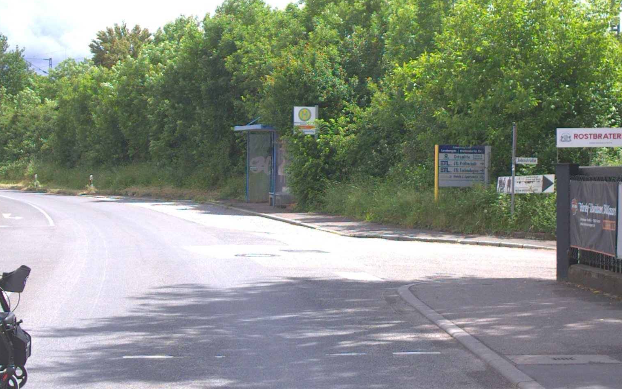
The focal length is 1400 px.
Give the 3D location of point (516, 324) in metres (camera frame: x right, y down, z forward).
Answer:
(1.86, 1.17, 12.76)

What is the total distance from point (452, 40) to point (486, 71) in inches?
66.2

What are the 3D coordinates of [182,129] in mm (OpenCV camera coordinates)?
(-6521, -3283, 71209)

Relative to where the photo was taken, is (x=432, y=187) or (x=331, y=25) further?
(x=331, y=25)

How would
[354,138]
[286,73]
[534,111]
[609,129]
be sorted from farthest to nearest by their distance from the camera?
[286,73]
[354,138]
[534,111]
[609,129]

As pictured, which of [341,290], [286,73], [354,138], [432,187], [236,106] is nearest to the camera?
[341,290]

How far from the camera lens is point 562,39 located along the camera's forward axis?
35.4 m

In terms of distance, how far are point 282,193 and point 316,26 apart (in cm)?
606

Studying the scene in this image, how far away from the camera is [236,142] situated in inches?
2418

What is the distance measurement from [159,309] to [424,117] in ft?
91.6

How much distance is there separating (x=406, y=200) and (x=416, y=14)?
588 cm

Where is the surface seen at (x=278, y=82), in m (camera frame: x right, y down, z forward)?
(-1.26, -4.28, 54.04)

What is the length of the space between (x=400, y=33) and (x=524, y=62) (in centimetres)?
978

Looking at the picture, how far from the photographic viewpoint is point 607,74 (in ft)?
117

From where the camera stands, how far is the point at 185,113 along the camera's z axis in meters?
63.0

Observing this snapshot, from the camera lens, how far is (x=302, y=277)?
738 inches

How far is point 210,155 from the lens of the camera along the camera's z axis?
2636 inches

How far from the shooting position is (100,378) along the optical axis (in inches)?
391

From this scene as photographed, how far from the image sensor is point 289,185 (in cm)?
5226

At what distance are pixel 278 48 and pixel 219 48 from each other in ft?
24.8

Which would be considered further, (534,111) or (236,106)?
(236,106)

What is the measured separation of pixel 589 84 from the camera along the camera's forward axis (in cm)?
3711

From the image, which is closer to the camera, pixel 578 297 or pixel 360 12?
pixel 578 297
